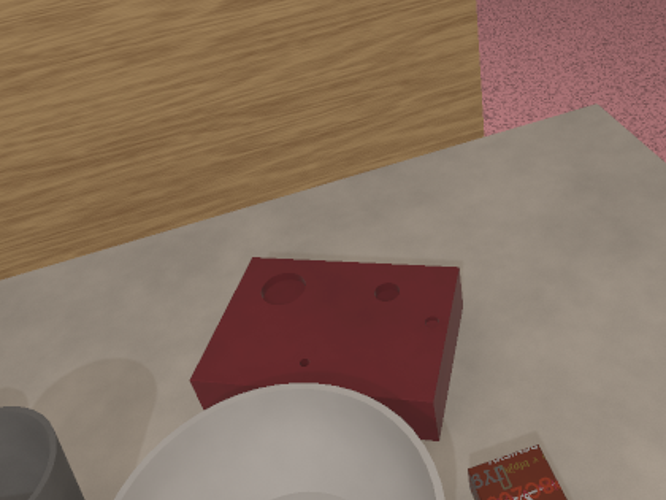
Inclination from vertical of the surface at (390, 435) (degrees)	7
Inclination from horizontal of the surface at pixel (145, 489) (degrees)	85
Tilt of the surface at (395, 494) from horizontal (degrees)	49
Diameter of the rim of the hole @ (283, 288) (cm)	3
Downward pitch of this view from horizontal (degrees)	41
